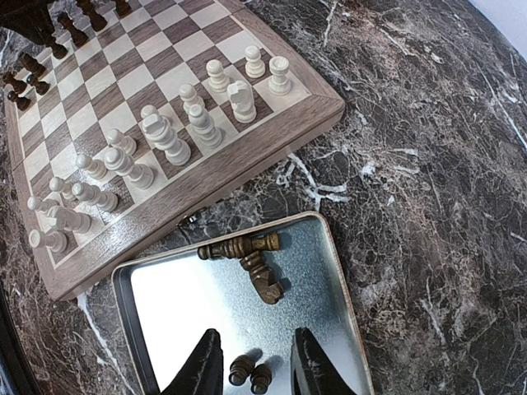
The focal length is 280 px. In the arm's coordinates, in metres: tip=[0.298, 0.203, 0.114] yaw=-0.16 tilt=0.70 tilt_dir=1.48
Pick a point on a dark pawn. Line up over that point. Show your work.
Dark pawn: pixel (79, 37)
Going straight down, the gripper lands at: (265, 306)
Offset right in the image ≈ -0.196 m
Offset up in the image ≈ 0.256 m
Image right, in the arm's axes = (cos(yaw), sin(yaw)) = (cos(-0.16), sin(-0.16)) = (0.987, -0.159)
Image up, in the arm's axes = (-sin(yaw), cos(yaw)) = (0.159, 0.987)
Move = offset right * image right + offset up * image up = -0.196 * (0.987, -0.159) + 0.256 * (0.159, 0.987) = (-0.153, 0.284) m
Target = tip + move = (0.298, 0.203) + (-0.153, 0.284) = (0.145, 0.487) m
Length of the move = sqrt((-0.153)^2 + 0.284^2) = 0.323 m
Lined up already (within 0.02 m)? 0.323 >= 0.02, so no
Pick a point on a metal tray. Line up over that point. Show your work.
Metal tray: pixel (174, 295)
Going straight down, the gripper lands at: (265, 306)
Offset right in the image ≈ -0.069 m
Offset up in the image ≈ 0.005 m
Image right, in the arm's axes = (cos(yaw), sin(yaw)) = (cos(-0.16), sin(-0.16)) = (0.987, -0.159)
Image up, in the arm's axes = (-sin(yaw), cos(yaw)) = (0.159, 0.987)
Move = offset right * image right + offset up * image up = -0.069 * (0.987, -0.159) + 0.005 * (0.159, 0.987) = (-0.067, 0.016) m
Target = tip + move = (0.298, 0.203) + (-0.067, 0.016) = (0.231, 0.219) m
Length of the move = sqrt((-0.067)^2 + 0.016^2) = 0.069 m
Lined up already (within 0.02 m)? 0.069 >= 0.02, so no
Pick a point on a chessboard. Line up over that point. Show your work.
Chessboard: pixel (134, 63)
Going straight down, the gripper lands at: (265, 306)
Offset right in the image ≈ -0.117 m
Offset up in the image ≈ 0.205 m
Image right, in the arm's axes = (cos(yaw), sin(yaw)) = (cos(-0.16), sin(-0.16)) = (0.987, -0.159)
Image up, in the arm's axes = (-sin(yaw), cos(yaw)) = (0.159, 0.987)
Move = offset right * image right + offset up * image up = -0.117 * (0.987, -0.159) + 0.205 * (0.159, 0.987) = (-0.083, 0.221) m
Target = tip + move = (0.298, 0.203) + (-0.083, 0.221) = (0.215, 0.424) m
Length of the move = sqrt((-0.083)^2 + 0.221^2) = 0.236 m
Lined up already (within 0.02 m)? 0.236 >= 0.02, so no
